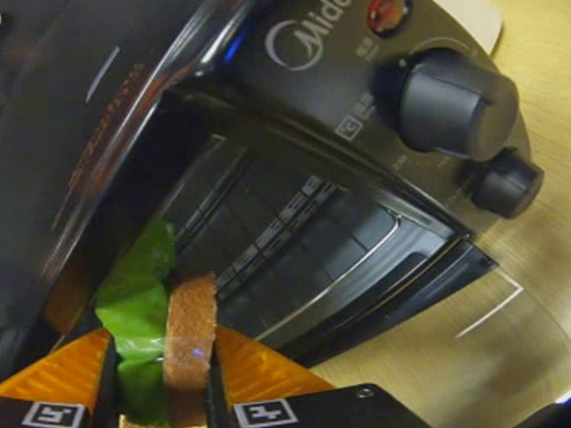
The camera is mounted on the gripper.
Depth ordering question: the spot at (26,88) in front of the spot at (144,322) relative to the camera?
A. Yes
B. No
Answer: B.
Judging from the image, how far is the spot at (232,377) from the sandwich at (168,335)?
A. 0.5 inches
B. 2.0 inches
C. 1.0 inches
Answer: C.
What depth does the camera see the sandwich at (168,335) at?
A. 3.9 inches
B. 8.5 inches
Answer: A.
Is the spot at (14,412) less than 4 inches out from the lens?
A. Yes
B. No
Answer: A.
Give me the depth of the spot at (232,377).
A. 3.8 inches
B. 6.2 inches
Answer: A.
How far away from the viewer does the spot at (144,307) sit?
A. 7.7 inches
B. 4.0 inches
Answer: B.
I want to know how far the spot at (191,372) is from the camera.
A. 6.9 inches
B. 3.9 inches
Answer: B.
